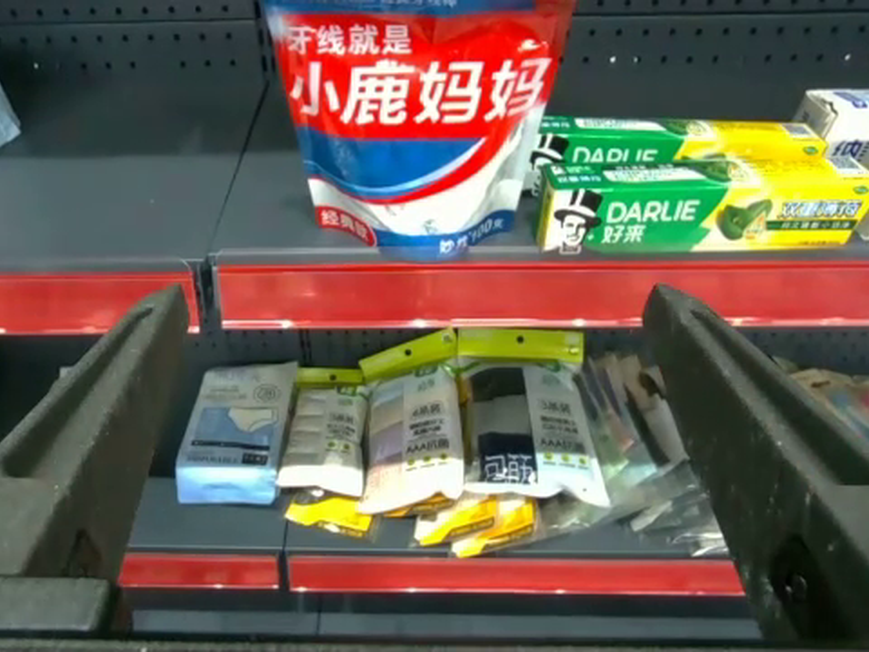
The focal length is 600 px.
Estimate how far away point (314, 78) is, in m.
0.294
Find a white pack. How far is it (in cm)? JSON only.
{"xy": [326, 428], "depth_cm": 74.1}
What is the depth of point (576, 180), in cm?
33.6
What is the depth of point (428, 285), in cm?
35.4
